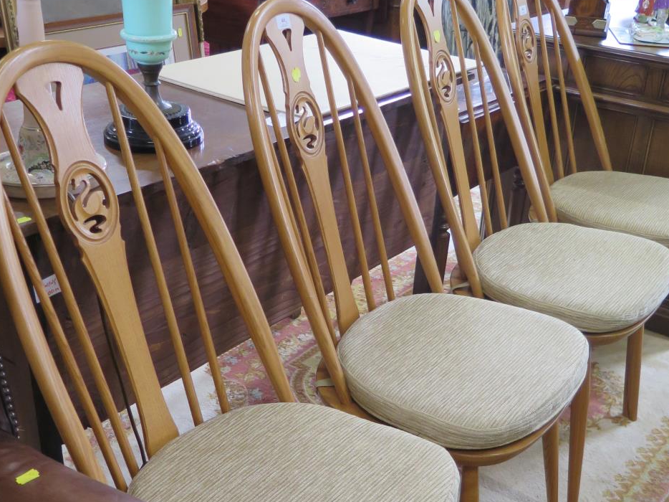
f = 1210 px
Q: Whats the length of the wooden chair hoop back at (102, 257)
Options: 1.6 m | 2.6 m | 0.6 m | 1.0 m
A: 0.6 m
Q: Work out how far the wooden chair hoop back at (102, 257) is from the camera's viewpoint.
Options: 1.1 m | 1.7 m | 0.7 m
A: 1.7 m
Q: Given the light wood dining chair at (409, 335) and the pair of figurine at (656, 8), return the one closer to the camera.
Options: the pair of figurine | the light wood dining chair
A: the light wood dining chair
